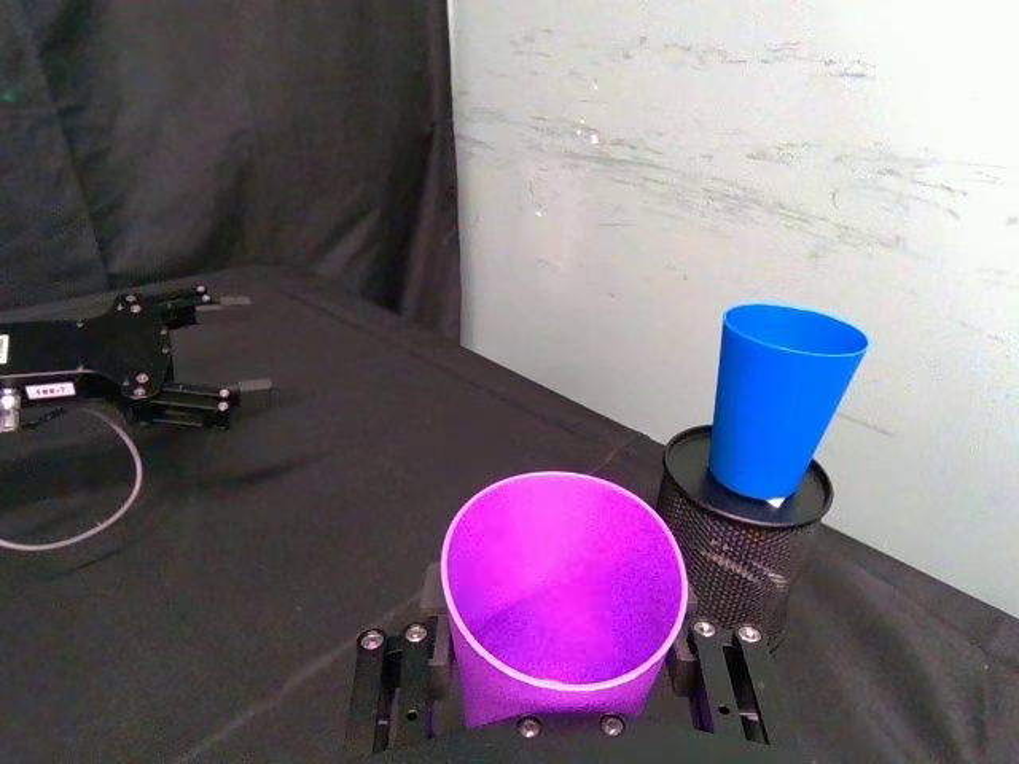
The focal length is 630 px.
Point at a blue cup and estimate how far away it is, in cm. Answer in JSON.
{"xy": [790, 358], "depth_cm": 26.2}
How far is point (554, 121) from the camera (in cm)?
82.9
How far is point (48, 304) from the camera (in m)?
0.686
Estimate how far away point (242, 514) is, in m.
0.412
